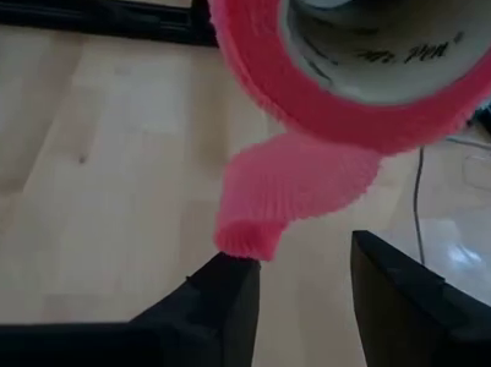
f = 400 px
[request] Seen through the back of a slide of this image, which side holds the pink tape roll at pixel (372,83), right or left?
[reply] Left
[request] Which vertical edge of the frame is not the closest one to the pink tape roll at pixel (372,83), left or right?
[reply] Left
